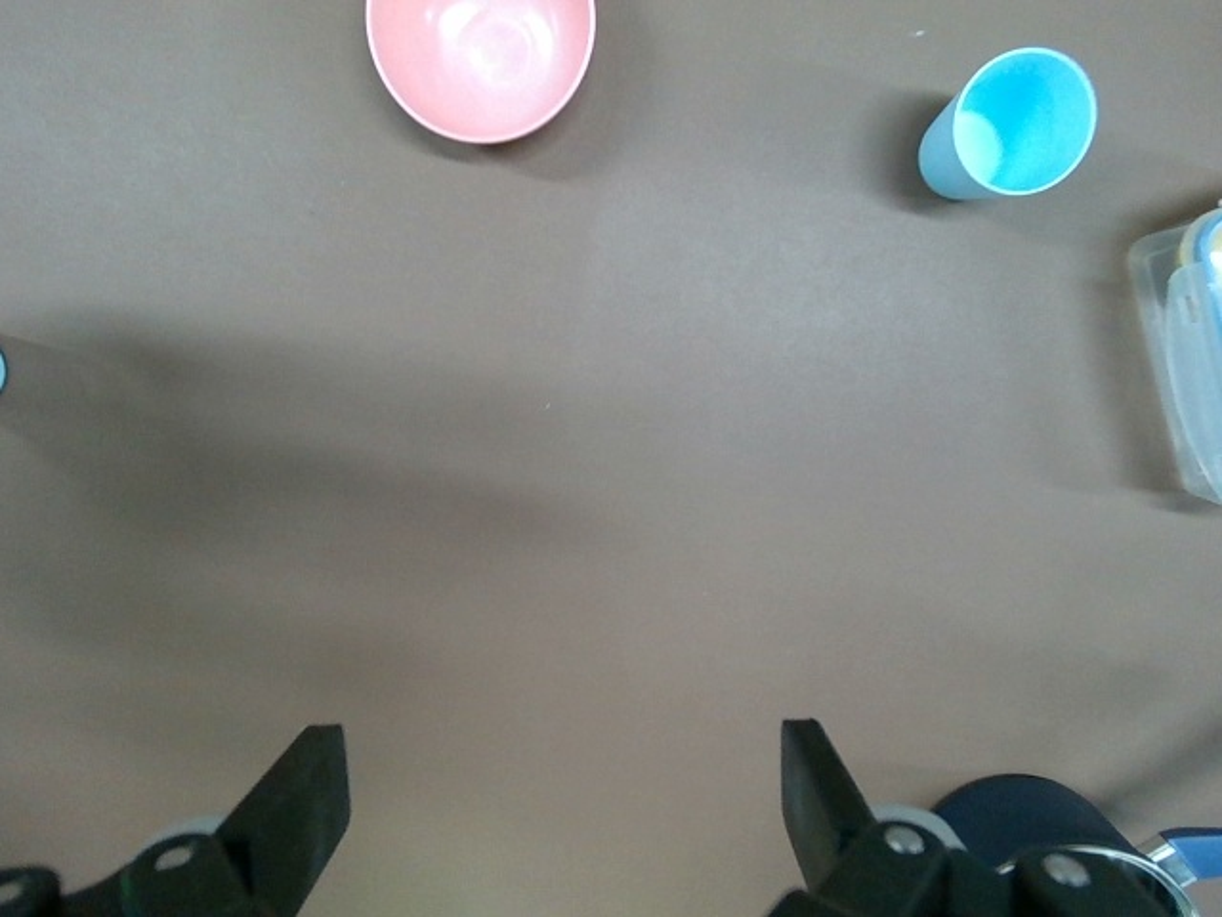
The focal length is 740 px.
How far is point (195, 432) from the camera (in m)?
0.533
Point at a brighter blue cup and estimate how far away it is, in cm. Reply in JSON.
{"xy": [1016, 128], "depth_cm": 46.1}
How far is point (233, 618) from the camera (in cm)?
56.0
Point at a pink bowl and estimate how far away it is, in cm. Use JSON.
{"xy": [482, 71], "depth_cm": 47.2}
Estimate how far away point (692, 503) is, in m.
0.532
